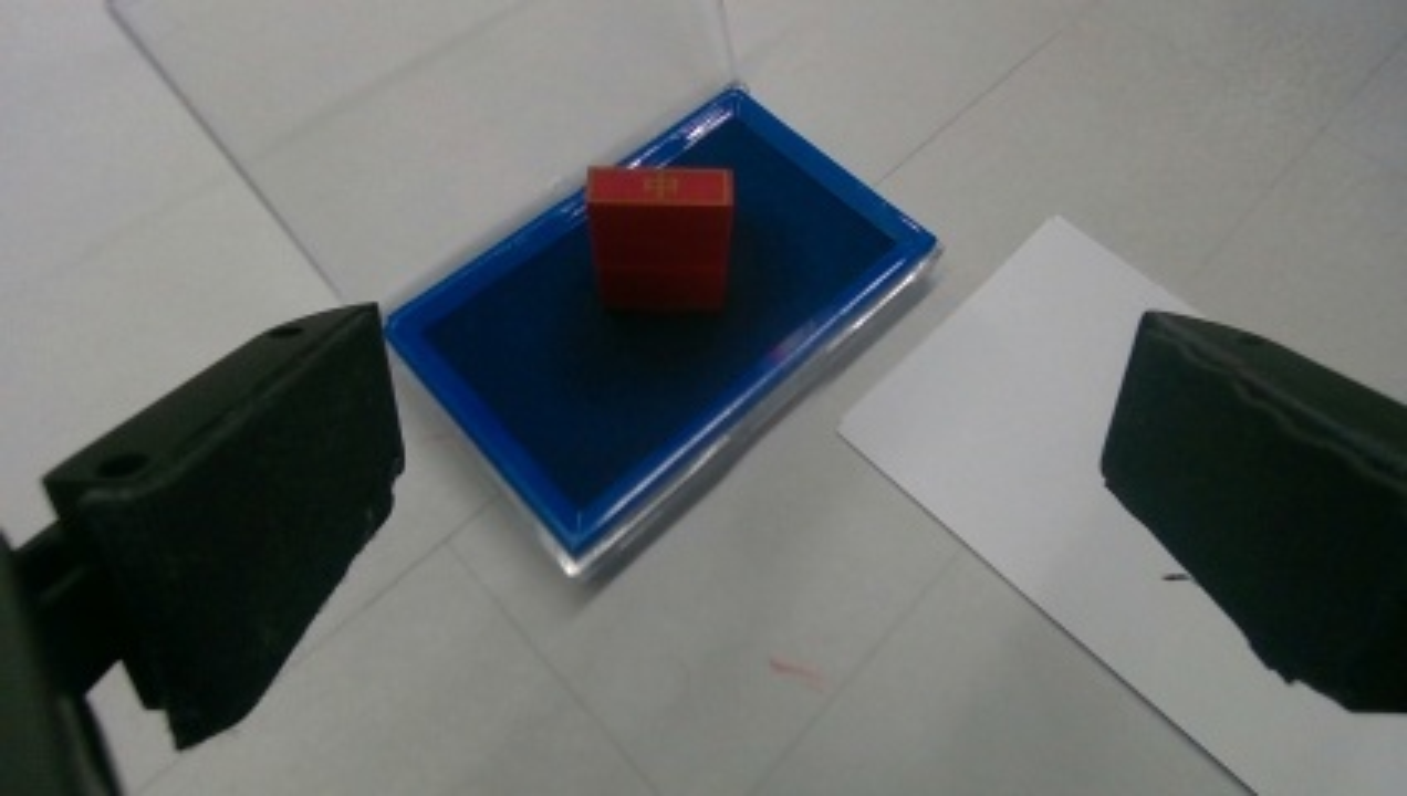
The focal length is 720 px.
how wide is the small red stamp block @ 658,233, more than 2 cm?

yes

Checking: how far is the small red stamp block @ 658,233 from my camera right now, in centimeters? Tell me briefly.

In this image, the depth of the small red stamp block @ 658,233 is roughly 16.8 cm.

